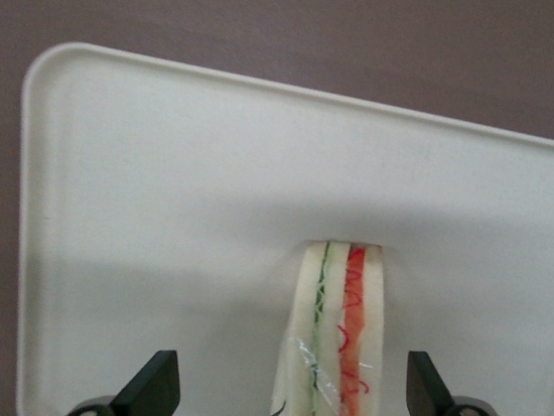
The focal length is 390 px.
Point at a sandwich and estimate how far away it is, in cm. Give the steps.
Pixel: (337, 359)
Edges: (279, 354), (382, 355)
Span in the image = √((382 − 279)² + (355 − 354)²) = 103 px
Physical span ≈ 5.5 cm
Depth = focal length × physical span / span in the image = 390 × 5.5 / 103 = 20.8 cm
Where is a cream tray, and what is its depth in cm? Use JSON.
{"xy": [181, 206], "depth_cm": 23.7}
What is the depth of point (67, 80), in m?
0.220
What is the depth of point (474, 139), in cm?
23.0
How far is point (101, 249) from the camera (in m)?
0.243
